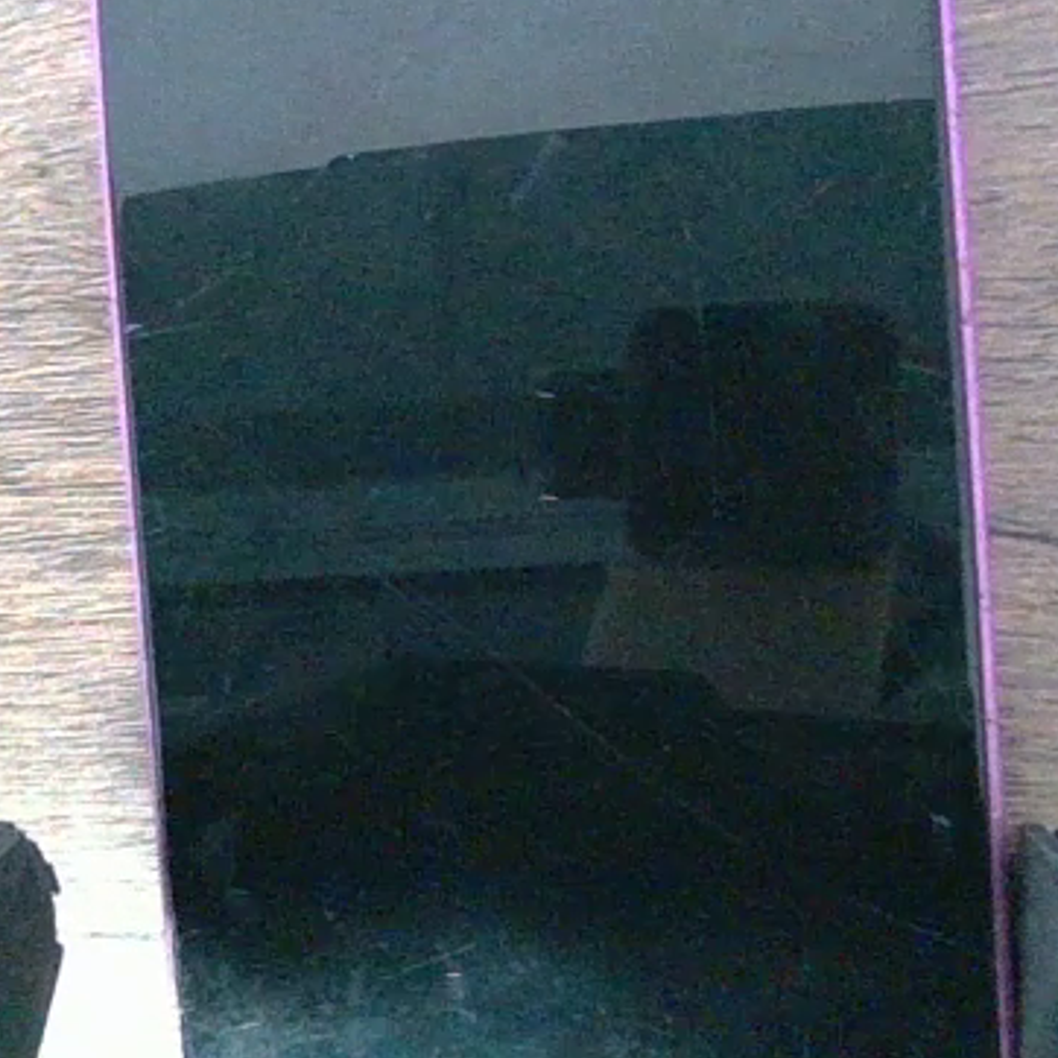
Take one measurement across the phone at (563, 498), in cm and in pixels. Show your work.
Physical size ~ 6.7 cm
Edge pixels: (140, 528), (976, 469)
Apparent size = sqrt((976 - 140)**2 + (528 - 469)**2) = 838 px
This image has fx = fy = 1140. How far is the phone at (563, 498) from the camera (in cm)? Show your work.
Distance = focal length * physical size / apparent size = 1140 * 6.7 / 838 = 9.1 cm
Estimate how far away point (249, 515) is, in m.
0.094
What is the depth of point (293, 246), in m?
0.092
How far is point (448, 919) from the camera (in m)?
0.092
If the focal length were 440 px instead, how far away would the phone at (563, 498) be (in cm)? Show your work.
Distance = focal length * physical size / apparent size = 440 * 6.7 / 838 = 3.5 cm
